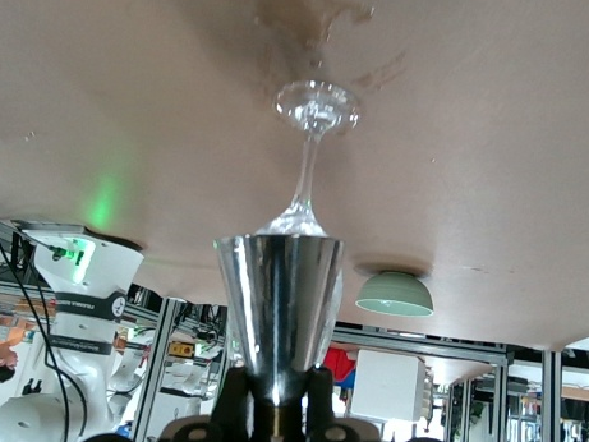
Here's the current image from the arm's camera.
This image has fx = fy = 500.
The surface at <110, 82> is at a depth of 40.1 centimeters.
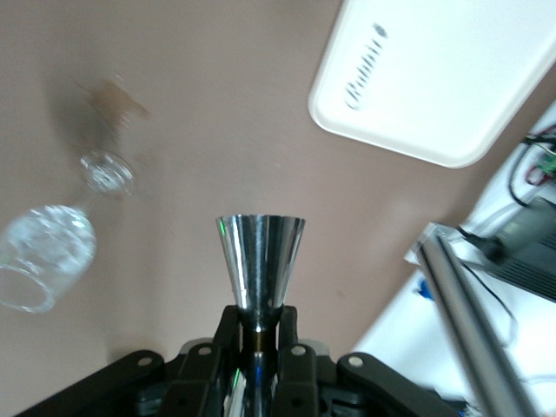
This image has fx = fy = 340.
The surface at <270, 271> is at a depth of 14.6 centimeters.
